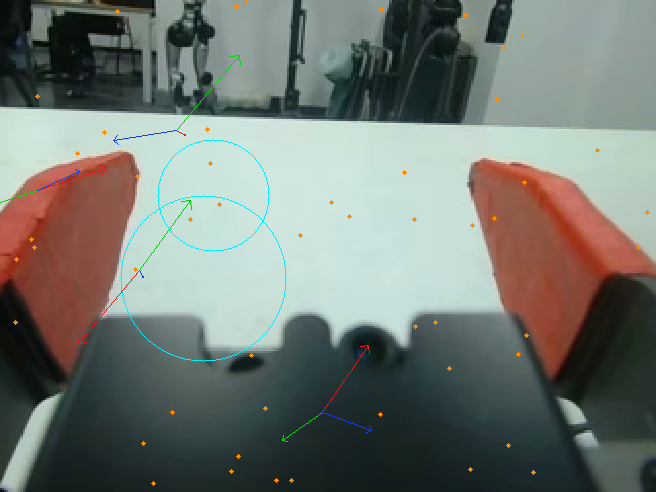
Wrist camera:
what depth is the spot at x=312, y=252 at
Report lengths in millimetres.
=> 329
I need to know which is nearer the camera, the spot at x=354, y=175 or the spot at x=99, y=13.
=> spot at x=354, y=175
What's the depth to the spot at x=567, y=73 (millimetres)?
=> 3079
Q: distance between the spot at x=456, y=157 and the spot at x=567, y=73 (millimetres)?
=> 2996
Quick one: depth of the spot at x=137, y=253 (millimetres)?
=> 297
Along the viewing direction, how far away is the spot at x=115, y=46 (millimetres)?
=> 3972
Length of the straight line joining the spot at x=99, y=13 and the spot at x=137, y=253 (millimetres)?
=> 3960
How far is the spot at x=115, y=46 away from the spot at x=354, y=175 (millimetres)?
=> 4297
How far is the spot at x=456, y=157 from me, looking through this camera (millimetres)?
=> 624
